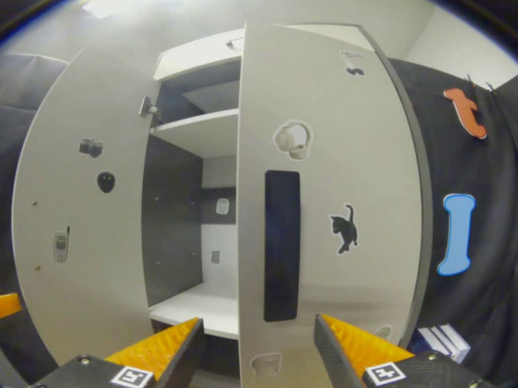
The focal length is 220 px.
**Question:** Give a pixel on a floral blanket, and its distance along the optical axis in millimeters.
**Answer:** not in frame

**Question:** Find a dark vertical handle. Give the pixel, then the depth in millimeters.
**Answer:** (281, 245), 219 millimeters

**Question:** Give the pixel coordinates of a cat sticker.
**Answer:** (344, 228)

